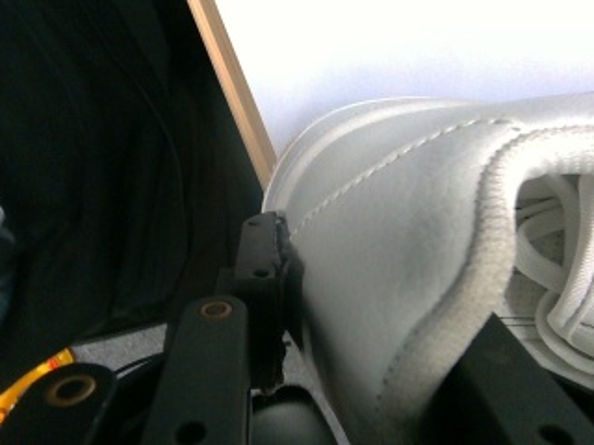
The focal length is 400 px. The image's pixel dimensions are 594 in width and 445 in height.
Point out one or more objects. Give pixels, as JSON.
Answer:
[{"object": "sneaker", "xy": [403, 214]}]

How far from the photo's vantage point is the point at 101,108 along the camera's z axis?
0.205m

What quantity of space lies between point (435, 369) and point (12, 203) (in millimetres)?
208

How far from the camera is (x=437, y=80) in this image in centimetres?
15.7

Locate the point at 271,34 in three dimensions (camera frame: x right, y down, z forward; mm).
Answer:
(-9, -70, 149)

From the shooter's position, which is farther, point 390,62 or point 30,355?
point 30,355

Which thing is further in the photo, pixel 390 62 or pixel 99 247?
pixel 99 247

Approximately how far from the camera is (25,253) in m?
0.202

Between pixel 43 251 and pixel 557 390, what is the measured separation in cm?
22.7

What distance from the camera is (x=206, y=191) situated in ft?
0.828

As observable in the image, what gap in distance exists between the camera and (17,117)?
191 mm

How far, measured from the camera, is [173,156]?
234 mm

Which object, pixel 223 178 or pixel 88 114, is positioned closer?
pixel 88 114

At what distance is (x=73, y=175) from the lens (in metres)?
0.204

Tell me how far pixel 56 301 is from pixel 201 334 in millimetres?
204

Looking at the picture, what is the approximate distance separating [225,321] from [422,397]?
1.34 inches

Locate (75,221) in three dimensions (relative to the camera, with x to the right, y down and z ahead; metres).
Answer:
(-0.119, -0.001, 0.210)

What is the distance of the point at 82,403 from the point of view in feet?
0.173
